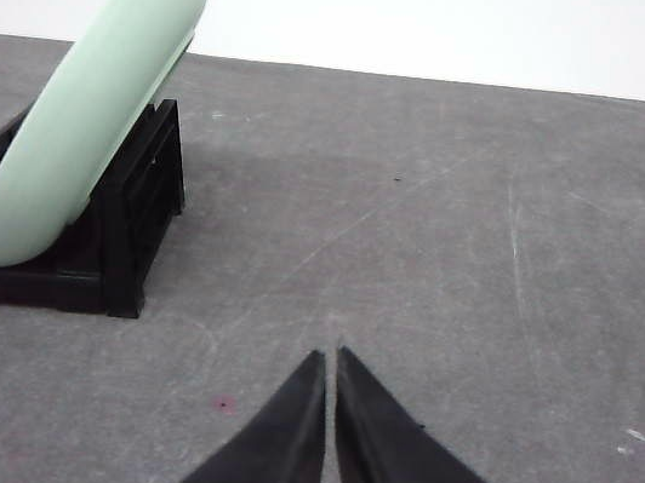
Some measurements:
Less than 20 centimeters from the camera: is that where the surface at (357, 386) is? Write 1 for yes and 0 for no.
1
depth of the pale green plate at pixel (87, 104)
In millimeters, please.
~206 millimeters
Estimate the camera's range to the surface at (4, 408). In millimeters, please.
~241 millimeters
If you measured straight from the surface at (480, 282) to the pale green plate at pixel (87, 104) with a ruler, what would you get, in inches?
~9.7 inches
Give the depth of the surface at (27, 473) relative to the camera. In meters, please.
~0.217 meters
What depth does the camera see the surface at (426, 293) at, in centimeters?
~33.3 centimeters
